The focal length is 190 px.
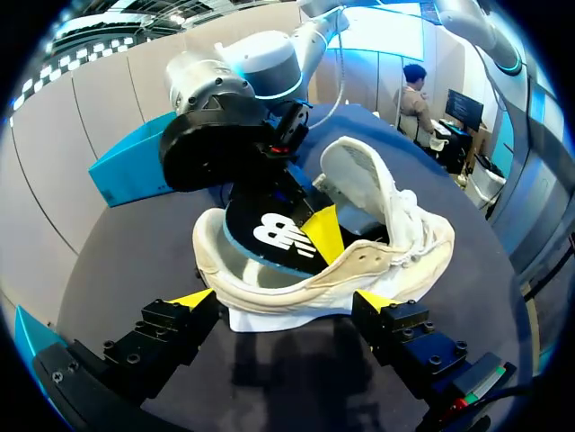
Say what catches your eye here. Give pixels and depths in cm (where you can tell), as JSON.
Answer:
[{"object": "padded tongue", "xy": [359, 176]}, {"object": "flat black insole", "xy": [269, 236], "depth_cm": 12.5}]

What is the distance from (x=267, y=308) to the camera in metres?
0.124

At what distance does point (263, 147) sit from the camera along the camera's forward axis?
0.455ft

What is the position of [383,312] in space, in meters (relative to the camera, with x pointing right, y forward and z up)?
(0.043, 0.069, -0.041)

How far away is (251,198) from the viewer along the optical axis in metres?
0.144

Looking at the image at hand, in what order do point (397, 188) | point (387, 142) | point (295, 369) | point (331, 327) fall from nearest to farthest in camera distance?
point (295, 369), point (331, 327), point (397, 188), point (387, 142)

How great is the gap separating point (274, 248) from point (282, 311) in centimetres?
5.0

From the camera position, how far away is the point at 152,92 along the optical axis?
57.83 inches

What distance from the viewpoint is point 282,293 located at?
0.390 ft

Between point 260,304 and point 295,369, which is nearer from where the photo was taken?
point 260,304

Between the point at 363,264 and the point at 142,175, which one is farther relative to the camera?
the point at 142,175

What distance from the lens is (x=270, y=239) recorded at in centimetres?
12.4

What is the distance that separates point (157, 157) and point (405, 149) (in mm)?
614

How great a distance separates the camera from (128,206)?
14.43 inches

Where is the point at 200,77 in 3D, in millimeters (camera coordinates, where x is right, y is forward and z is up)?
(-92, 147, 154)

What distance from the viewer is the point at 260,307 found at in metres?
0.124

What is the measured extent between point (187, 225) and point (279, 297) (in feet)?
0.800

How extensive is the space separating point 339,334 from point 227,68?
0.315 meters
